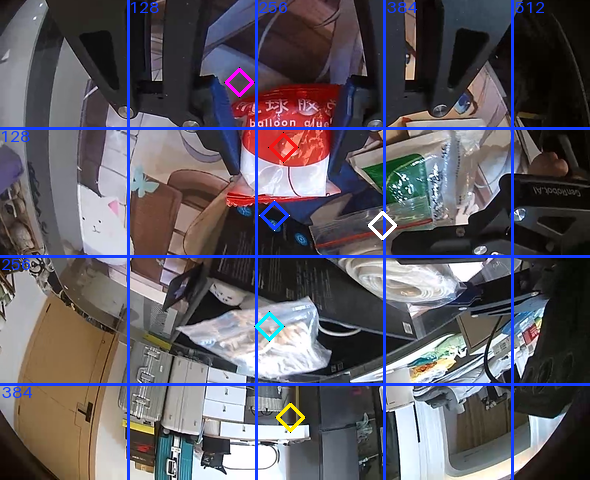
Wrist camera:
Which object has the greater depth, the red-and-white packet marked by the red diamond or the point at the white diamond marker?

Farther: the point at the white diamond marker

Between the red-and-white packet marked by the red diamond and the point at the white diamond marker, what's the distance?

Looks like 7.1 centimeters.

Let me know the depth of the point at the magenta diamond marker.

About 10.6 centimeters.

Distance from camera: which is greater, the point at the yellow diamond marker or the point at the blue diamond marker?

The point at the yellow diamond marker sits farther back.

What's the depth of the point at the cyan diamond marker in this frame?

10.9 centimeters.

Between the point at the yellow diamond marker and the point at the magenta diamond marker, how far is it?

About 258.8 centimeters apart.

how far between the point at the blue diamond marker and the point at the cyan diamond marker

I'd say 7.3 centimeters.

